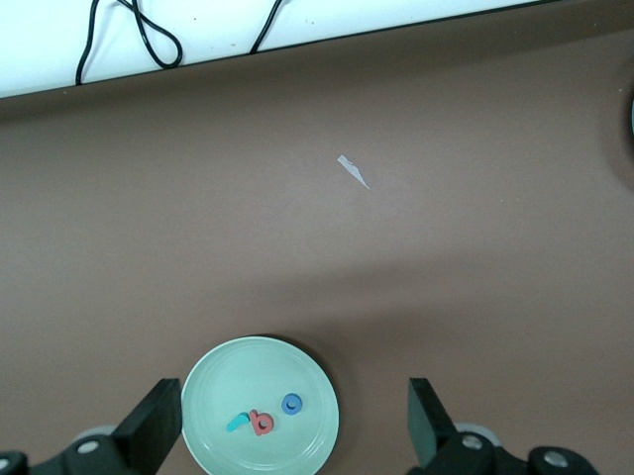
### How far does the camera sit from the spot at column 211, row 182? Measure in m.
0.487 m.

### What is the depth value of the spot at column 28, row 76? Measure in m.
0.505 m.

### what depth is the plate located at column 260, row 366 at
Measure in m.
0.485 m.

### What's the depth of the spot at column 459, row 59 in this frame? Measure in m.
0.458 m.

### Distance of the spot at column 185, row 163 from the lens? Measure in m.
0.489 m.

### How far apart, point to point, are the plate located at column 260, row 366 and the spot at column 307, row 364? Measure in m.
0.062 m.

### For this image, determine the depth of the spot at column 307, row 364. Measure in m.
0.474 m.

